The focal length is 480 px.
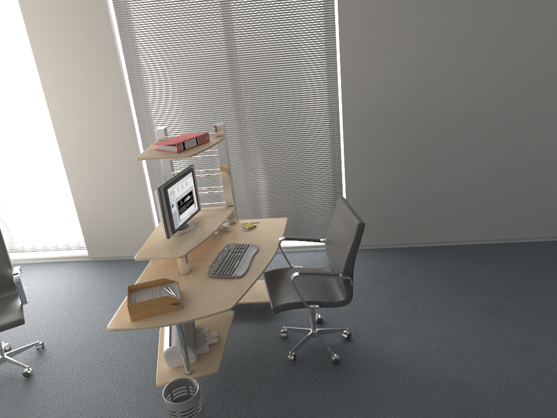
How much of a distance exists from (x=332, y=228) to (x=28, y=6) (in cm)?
335

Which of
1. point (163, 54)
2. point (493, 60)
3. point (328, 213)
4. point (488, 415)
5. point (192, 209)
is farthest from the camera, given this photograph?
point (328, 213)

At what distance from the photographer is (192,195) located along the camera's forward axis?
3.65m

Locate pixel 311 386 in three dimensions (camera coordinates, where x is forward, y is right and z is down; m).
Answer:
(3.22, 0.22, 1.18)

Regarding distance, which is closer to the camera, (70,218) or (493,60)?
(493,60)

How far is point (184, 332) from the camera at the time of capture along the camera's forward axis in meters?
2.93

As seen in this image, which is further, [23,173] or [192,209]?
[23,173]

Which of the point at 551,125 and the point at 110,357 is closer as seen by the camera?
the point at 110,357

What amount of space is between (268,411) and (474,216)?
9.36 feet

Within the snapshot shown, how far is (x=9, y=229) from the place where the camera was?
5.28 meters

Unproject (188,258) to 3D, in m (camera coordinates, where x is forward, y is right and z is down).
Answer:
(3.28, -0.61, 0.34)

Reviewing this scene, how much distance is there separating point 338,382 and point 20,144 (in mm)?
3995

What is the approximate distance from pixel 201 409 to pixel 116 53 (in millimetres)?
3192

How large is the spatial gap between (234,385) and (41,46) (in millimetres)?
3460

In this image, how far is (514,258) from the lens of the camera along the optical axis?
449cm

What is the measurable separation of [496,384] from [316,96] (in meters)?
2.76

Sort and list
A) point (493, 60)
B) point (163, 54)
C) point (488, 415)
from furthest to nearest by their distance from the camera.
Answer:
1. point (163, 54)
2. point (493, 60)
3. point (488, 415)

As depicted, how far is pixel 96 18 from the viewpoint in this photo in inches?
168

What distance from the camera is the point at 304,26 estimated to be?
4.23 m

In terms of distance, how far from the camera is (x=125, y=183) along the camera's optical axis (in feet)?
16.0

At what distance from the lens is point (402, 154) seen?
454 cm

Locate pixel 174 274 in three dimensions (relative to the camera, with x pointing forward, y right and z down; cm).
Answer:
(330, -71, 45)

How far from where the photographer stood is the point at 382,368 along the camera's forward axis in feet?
10.9
